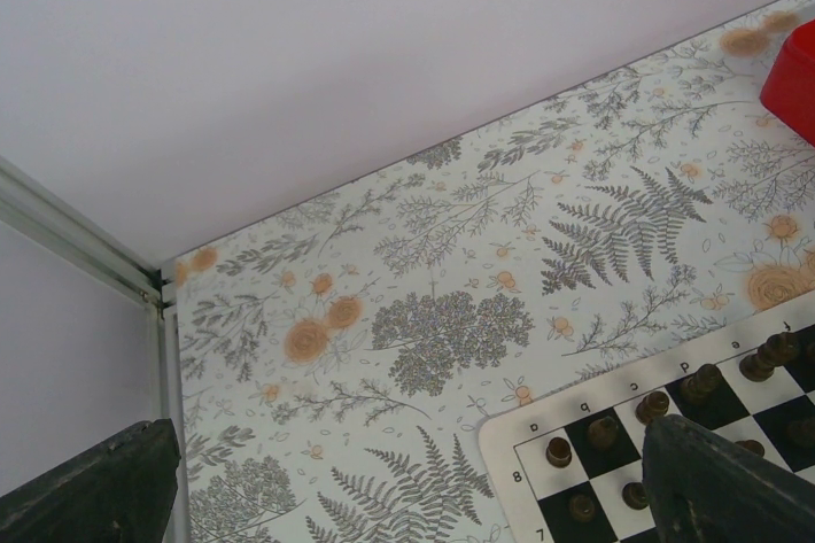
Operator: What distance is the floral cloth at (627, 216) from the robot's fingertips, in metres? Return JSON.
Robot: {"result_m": 0.375}
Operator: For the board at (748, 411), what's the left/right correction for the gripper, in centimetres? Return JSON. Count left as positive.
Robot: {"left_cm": -22.3}
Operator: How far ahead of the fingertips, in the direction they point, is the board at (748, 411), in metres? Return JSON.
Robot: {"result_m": 0.181}
